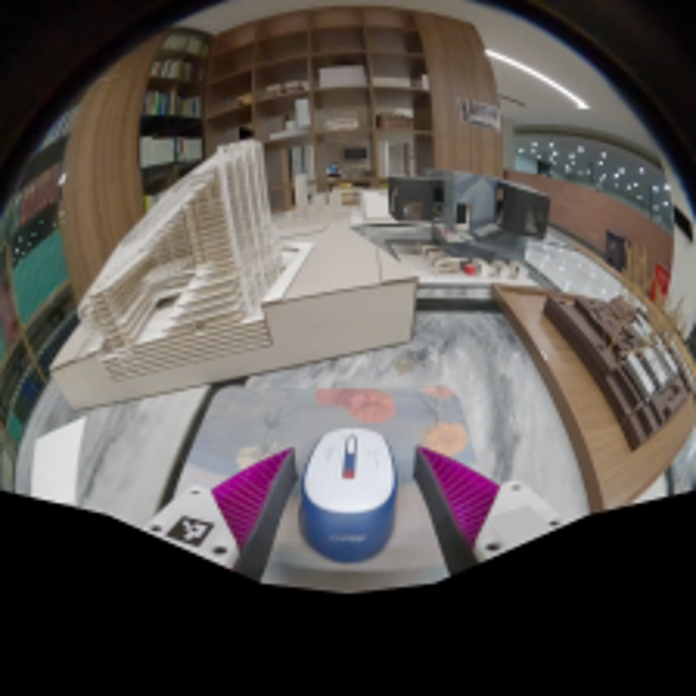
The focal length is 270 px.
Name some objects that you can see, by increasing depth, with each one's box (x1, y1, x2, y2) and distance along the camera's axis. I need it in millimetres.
- blue and white computer mouse: [298, 429, 398, 562], 155 mm
- floral mouse pad: [174, 385, 475, 497], 243 mm
- white architectural model: [78, 140, 283, 379], 271 mm
- black computer monitor: [388, 177, 444, 221], 480 mm

